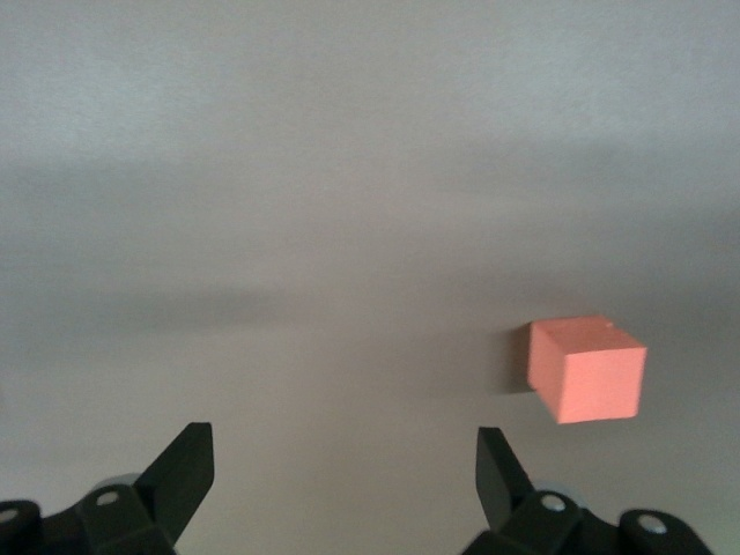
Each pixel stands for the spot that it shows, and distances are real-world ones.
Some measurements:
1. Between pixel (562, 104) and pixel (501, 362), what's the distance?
0.209 m
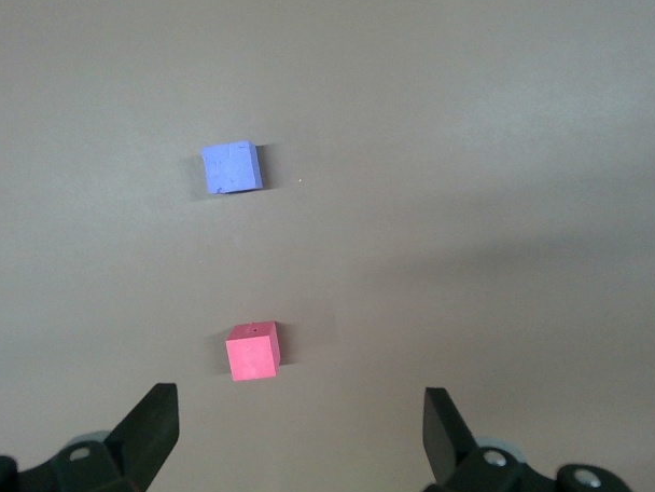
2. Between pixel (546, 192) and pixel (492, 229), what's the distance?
0.091 m
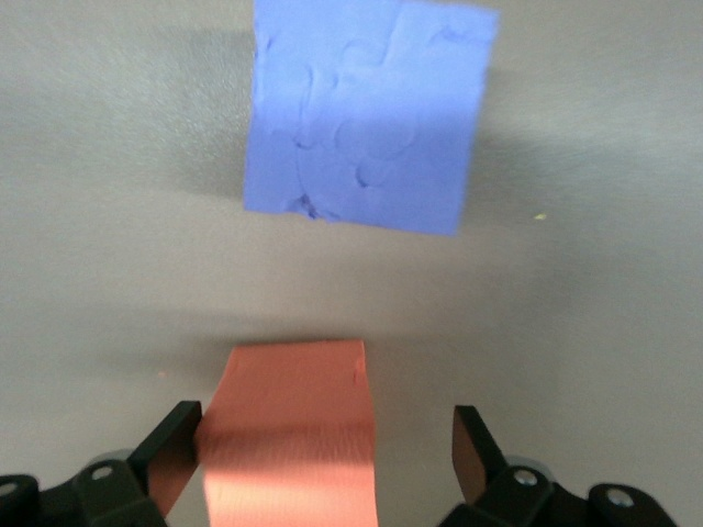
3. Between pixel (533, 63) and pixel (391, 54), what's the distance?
0.086 m
